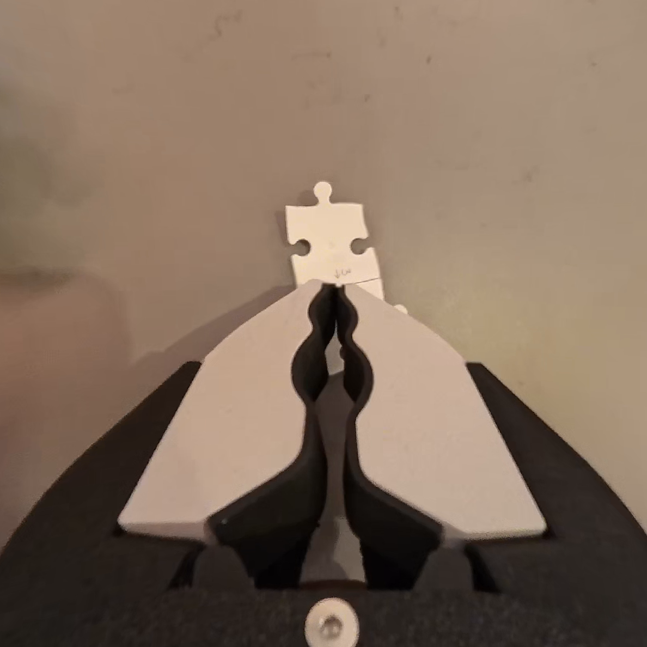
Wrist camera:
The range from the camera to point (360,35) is 15.0 cm.
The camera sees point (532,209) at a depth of 15.5 cm.
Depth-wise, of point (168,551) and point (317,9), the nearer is point (168,551).
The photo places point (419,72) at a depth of 15.2 cm.
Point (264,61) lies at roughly 14.7 cm from the camera.
